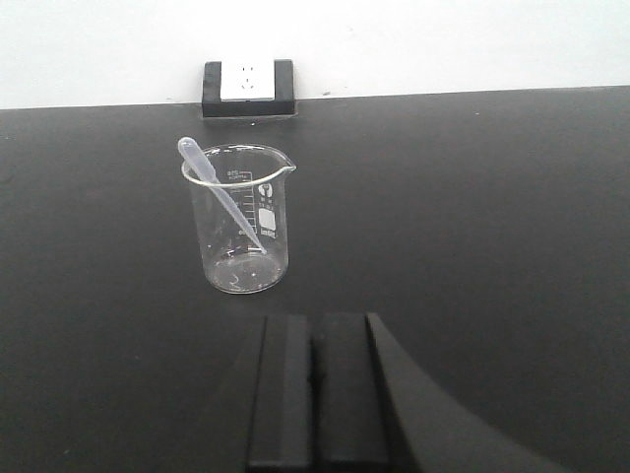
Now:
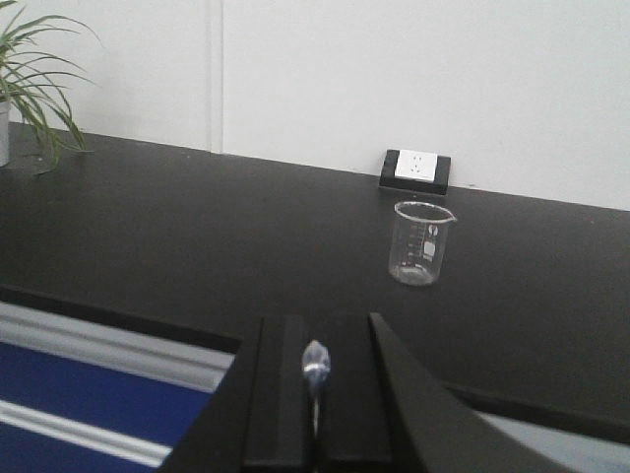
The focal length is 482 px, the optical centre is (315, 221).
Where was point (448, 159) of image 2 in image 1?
[288, 62]
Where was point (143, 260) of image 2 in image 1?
out of view
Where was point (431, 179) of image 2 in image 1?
[271, 95]
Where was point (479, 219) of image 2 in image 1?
[341, 139]
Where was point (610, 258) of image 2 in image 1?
[512, 161]
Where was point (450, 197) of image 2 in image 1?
[300, 116]
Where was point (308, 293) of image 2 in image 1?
[45, 364]
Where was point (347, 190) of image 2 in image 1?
[156, 133]
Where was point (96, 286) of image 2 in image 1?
out of view
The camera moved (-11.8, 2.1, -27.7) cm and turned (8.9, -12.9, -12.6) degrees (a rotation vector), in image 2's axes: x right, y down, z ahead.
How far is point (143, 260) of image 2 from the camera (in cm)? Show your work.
Match in image 1: out of view, so can't triangulate
Depth ≈ 68.4 cm
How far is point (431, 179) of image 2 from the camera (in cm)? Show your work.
Match in image 1: (271, 95)
Lens distortion: small
Corrected for the turn = (271, 95) rotated by (-8.9, 12.9, 12.6) degrees = (399, 177)
Disparity in x = 399 - 431 = -32 px
Pixels from centre = 399 - 315 = 84 px
Depth = (focal length · move right - pixels from centre · move ahead) / disparity = (482 · (-11.8) - 84 · (-27.7)) / (-32) = (-5687.6 - (-2326.8)) / (-32) = -3360.8 / (-32) = 105.0 cm
